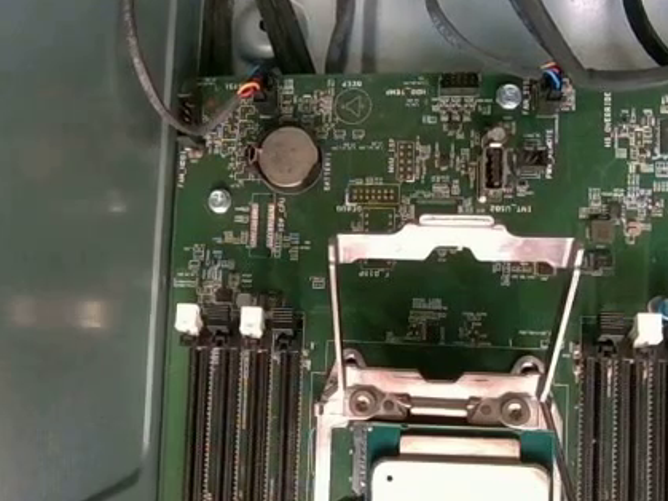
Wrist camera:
Question: what's the gap in depth from the case wall @ <0, 246> to the cpu cover @ <453, 233>
Answer: approximately 2.1cm

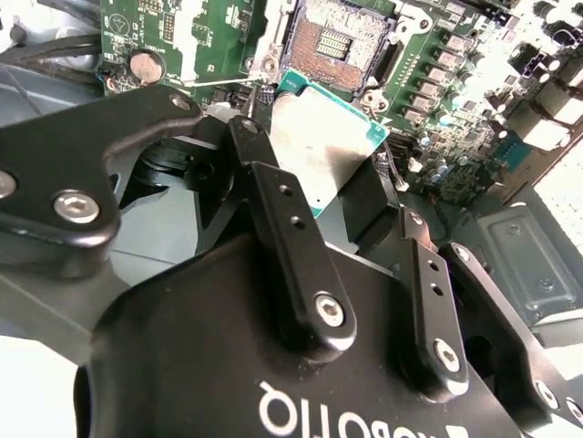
Question: what's the gap in depth from the spot at pixel <283, 250> to the cpu @ <324, 138>
Answer: approximately 6.6cm

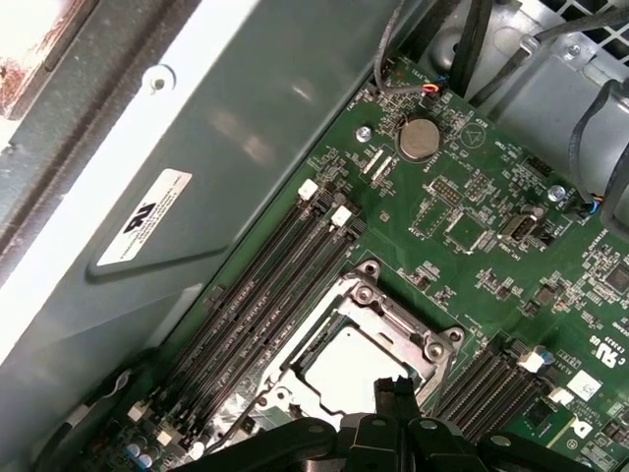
Question: what's the gap in depth from the case wall @ <198, 147> to the spot at pixel <263, 285>
Answer: approximately 10.9cm

